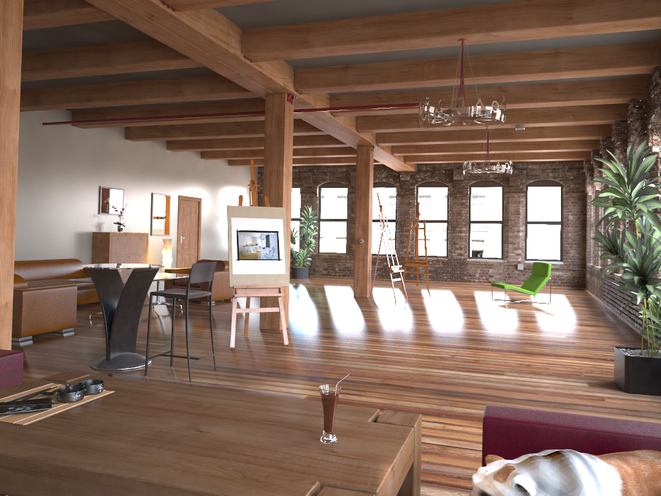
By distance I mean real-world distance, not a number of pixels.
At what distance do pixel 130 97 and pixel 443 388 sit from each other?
606 cm

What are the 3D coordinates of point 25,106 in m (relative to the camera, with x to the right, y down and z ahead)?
(-4.71, -1.77, 8.84)

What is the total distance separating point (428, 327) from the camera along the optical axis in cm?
789

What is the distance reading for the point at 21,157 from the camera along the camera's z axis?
9.35 meters

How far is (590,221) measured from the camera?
14.2 meters

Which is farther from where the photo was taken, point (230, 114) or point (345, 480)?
point (230, 114)

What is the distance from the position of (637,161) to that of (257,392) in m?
3.62

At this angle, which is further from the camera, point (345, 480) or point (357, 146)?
point (357, 146)

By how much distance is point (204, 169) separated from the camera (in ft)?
48.3

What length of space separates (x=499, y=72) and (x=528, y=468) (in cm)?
570

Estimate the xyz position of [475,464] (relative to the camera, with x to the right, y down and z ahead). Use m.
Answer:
(0.80, 1.34, 3.16)

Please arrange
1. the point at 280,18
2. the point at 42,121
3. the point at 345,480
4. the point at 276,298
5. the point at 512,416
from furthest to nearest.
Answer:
the point at 42,121 > the point at 276,298 > the point at 280,18 > the point at 512,416 > the point at 345,480

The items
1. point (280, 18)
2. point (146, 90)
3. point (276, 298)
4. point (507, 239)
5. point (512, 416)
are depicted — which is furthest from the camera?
point (507, 239)

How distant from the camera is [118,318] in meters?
5.20

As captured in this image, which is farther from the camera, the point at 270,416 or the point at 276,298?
the point at 276,298

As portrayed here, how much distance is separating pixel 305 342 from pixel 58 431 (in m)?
4.74

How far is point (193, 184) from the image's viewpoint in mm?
14239

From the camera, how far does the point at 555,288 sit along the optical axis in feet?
48.8

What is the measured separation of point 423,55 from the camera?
676cm

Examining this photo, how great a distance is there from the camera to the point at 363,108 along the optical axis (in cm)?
796

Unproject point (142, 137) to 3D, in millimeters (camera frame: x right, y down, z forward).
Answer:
(-3824, -1713, 11620)

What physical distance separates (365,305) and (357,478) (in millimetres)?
8647

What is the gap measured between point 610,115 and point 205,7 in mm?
6783
